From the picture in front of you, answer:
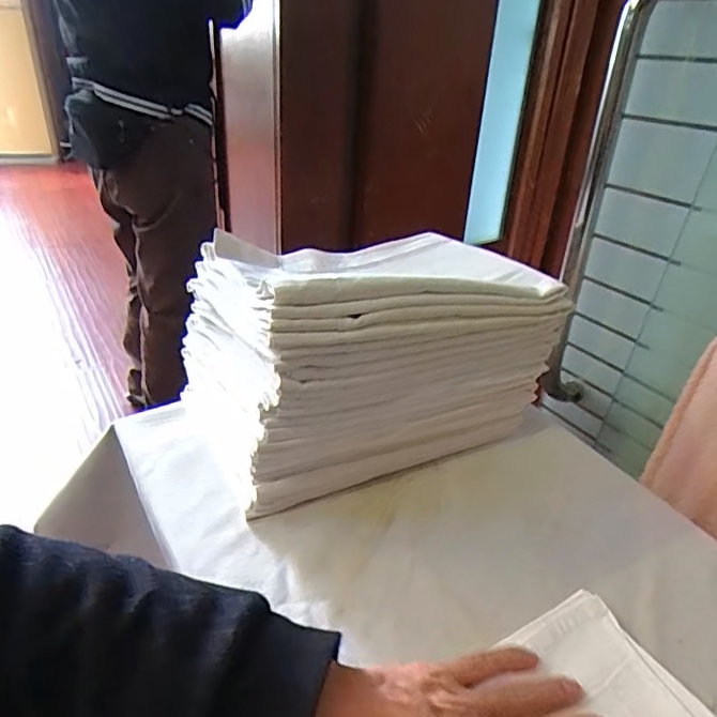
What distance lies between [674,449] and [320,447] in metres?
0.333

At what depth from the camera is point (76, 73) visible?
1.123m

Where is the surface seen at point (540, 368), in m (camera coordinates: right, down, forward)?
(0.166, 0.009, 0.547)

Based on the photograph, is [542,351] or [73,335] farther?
[73,335]

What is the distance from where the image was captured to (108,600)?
29.6cm

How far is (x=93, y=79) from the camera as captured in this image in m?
1.078

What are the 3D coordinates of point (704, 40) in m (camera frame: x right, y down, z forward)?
(0.336, -0.309, 0.586)

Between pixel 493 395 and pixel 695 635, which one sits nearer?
pixel 695 635

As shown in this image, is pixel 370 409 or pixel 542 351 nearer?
pixel 370 409

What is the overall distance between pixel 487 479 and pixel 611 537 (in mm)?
108

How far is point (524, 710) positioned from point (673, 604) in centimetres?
16.1

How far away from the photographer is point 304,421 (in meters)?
0.440

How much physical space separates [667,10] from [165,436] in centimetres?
59.5

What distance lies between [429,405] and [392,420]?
3.7 centimetres

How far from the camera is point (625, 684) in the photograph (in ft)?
1.211

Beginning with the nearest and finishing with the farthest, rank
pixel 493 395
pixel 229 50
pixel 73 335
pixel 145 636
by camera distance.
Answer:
1. pixel 145 636
2. pixel 493 395
3. pixel 229 50
4. pixel 73 335

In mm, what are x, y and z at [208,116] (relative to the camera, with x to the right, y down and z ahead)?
(-298, -480, 1194)

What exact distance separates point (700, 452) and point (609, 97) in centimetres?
33.1

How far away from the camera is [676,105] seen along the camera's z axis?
602 millimetres

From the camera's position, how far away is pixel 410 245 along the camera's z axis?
626mm

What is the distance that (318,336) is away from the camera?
16.20 inches

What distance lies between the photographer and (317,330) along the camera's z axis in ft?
1.349

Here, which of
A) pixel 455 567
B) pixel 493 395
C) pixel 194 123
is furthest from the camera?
pixel 194 123
